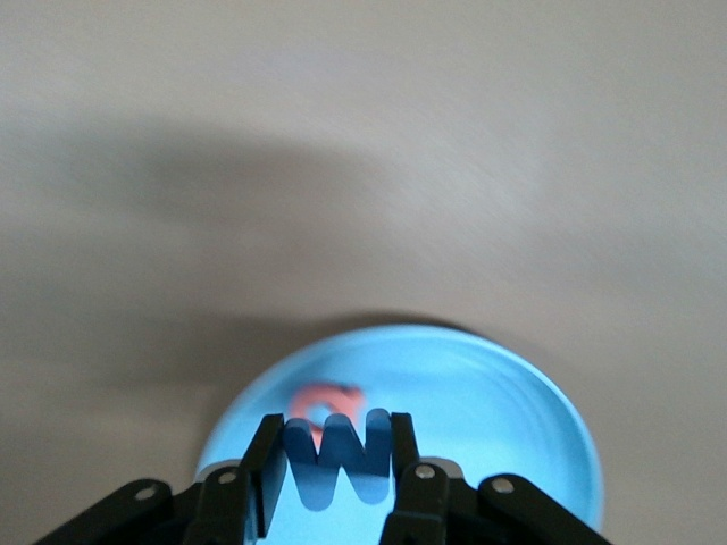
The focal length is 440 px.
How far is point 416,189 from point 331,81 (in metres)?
0.061

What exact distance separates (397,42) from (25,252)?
19.3 centimetres

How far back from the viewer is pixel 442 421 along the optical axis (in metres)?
0.225

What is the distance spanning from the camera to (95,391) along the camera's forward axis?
21.5cm

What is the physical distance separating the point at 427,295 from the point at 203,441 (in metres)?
0.136

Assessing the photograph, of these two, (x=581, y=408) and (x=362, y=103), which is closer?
(x=362, y=103)

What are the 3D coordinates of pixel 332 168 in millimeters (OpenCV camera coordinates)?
(-15, -48, 201)

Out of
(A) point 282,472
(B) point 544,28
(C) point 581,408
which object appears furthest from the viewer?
(C) point 581,408

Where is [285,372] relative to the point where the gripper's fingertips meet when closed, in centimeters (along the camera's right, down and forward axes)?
(-2.5, -1.6, 3.3)

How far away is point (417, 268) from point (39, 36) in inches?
7.48

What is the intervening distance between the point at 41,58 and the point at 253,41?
89 mm

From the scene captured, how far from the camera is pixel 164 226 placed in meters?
0.201

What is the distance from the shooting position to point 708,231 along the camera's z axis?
218 mm

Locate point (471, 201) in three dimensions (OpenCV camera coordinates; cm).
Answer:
(5.0, -3.4, 20.8)

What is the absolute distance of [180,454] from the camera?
224 millimetres

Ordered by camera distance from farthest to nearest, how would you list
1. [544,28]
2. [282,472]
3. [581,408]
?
[581,408] → [544,28] → [282,472]

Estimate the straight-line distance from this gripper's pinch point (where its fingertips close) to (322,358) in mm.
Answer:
45

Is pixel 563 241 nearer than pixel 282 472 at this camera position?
No

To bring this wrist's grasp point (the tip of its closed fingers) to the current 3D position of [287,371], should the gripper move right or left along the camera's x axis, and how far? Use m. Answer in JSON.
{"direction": "left", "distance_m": 0.024}

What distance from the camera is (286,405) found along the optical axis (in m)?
0.213

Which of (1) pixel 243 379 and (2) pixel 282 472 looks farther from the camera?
(1) pixel 243 379

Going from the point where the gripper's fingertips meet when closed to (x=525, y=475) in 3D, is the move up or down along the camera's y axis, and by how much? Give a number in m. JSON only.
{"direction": "down", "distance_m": 0.047}

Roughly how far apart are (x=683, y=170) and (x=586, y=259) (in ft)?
0.203

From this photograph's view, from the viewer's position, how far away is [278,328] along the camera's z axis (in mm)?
214

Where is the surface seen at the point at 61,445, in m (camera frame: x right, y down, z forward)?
(-0.154, 0.087, 0.220)

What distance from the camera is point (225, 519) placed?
92 mm

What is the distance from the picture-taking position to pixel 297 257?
0.207m
